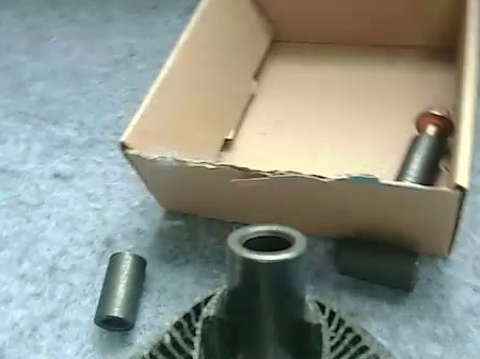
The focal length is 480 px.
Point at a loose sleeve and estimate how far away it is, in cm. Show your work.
Position in the image: (121, 291)
Opposite edges: (111, 330), (132, 253)
Size in pixels = √((132 - 111)² + (330 - 253)²) = 80 px
Real size ≈ 3.6 cm
Depth = focal length × real size / size in pixels = 480 × 3.6 / 80 = 21.6 cm
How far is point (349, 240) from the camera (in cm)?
22.1
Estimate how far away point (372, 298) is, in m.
0.215
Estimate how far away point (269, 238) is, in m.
0.113
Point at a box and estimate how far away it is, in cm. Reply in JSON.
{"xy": [294, 197], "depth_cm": 21.7}
